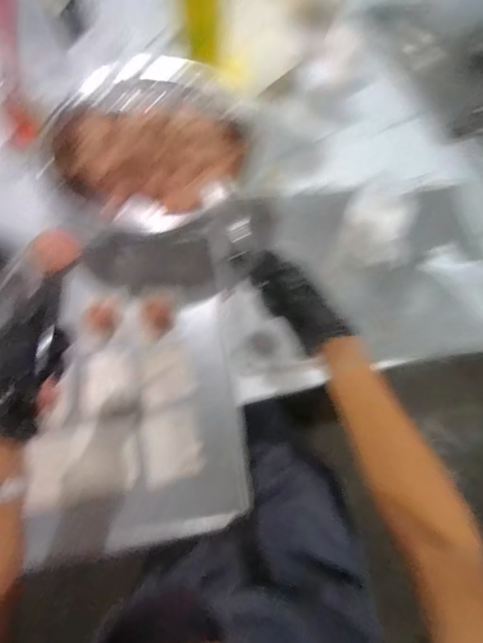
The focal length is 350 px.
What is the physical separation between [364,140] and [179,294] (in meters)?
0.501

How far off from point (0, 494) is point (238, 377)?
11.90 inches

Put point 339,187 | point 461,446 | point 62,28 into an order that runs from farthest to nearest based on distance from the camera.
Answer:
1. point 461,446
2. point 62,28
3. point 339,187

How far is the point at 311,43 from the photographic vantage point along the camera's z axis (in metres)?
0.721

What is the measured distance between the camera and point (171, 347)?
0.527 meters

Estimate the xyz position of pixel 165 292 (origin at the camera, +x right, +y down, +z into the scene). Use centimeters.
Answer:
(-12.1, -4.6, 55.3)

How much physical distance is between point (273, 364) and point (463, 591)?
326 mm

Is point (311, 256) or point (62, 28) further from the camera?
point (62, 28)

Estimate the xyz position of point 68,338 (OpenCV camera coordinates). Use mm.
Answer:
(-186, 18, 373)

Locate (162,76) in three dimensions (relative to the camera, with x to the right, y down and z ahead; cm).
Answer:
(-13.6, -42.4, 59.7)

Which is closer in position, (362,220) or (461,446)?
(362,220)

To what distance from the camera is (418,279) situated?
1.838 feet

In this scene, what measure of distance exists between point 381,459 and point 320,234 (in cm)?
38.7

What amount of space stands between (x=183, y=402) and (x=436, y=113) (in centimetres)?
75.4

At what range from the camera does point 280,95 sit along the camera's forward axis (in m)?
0.707

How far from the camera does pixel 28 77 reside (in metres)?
0.642

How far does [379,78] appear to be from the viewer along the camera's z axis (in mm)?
735

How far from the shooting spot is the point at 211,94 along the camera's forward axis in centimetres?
58.7

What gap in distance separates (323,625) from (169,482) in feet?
0.740

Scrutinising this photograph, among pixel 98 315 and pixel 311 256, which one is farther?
pixel 311 256

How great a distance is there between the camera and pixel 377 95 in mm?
727

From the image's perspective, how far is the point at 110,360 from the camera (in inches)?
20.80

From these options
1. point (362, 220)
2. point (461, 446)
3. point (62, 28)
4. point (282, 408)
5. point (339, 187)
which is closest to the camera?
point (362, 220)
